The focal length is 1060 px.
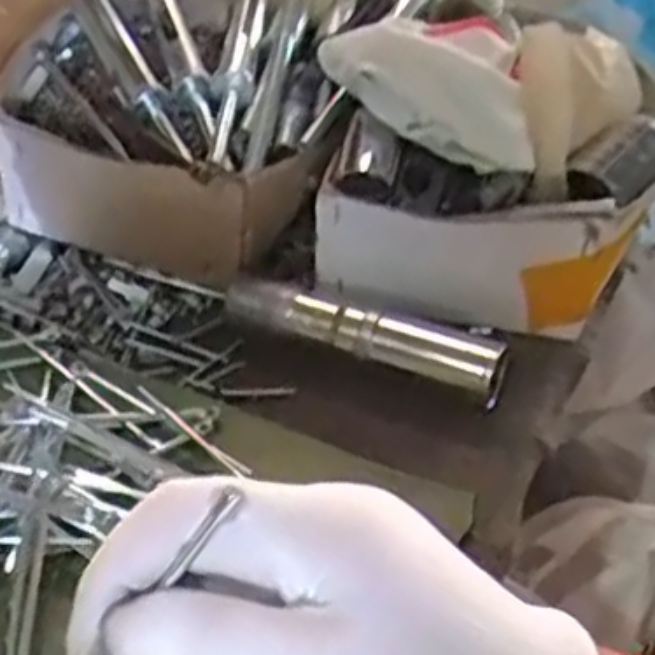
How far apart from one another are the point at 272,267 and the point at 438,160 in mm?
100

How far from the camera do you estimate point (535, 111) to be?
44.5 cm

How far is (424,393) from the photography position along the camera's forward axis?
1.434ft

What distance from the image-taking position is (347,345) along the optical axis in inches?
17.56

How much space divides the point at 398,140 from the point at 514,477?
0.15 meters

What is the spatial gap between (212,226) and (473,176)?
0.370ft

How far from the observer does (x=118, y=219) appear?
1.532 ft

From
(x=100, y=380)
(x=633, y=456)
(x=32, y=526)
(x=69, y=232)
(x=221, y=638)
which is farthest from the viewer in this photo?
(x=633, y=456)

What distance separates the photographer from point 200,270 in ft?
1.54

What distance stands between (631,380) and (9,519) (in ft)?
1.64

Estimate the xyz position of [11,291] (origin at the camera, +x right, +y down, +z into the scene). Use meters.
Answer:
(-0.145, -0.016, 0.479)

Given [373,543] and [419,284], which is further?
[419,284]

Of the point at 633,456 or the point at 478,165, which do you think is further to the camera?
the point at 633,456

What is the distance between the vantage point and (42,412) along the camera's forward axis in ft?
1.29

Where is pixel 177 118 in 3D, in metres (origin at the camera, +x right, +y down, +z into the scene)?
(-0.068, -0.095, 0.481)

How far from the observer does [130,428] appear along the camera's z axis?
0.42 metres

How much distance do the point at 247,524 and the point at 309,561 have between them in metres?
0.02

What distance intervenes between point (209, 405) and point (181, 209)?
8.6 centimetres

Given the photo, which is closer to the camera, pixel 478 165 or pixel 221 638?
pixel 221 638

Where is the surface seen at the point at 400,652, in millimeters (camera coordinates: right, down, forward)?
(17, 76, 247)

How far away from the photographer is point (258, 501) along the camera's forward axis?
254mm

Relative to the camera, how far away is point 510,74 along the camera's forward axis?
448 millimetres

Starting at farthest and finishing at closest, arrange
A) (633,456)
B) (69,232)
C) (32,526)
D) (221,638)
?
1. (633,456)
2. (69,232)
3. (32,526)
4. (221,638)
